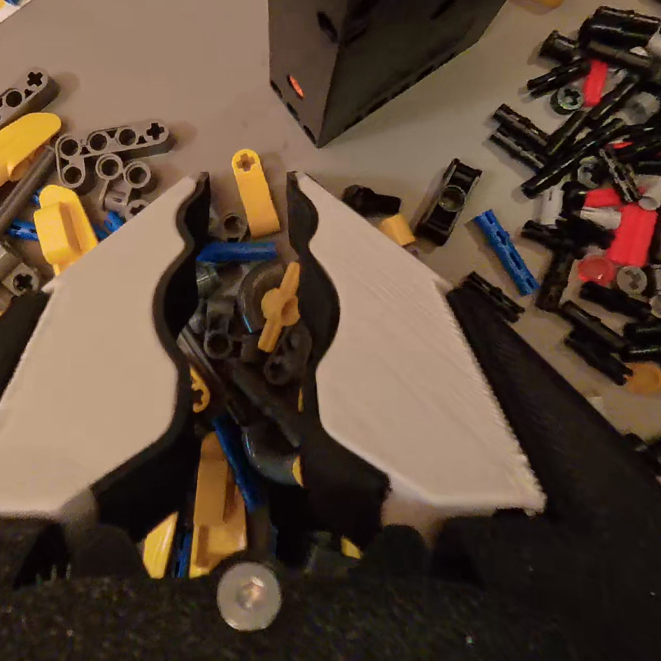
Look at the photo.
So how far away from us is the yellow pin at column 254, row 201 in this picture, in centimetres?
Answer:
around 14.5 centimetres
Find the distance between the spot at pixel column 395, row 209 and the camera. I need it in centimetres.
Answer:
around 15.1 centimetres
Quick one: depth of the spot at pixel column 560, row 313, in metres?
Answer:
around 0.155 metres
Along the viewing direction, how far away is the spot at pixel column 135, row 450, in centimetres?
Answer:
around 7.0 centimetres
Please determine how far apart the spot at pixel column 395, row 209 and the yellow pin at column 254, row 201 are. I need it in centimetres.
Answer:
around 3.8 centimetres
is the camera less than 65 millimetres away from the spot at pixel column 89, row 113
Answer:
no
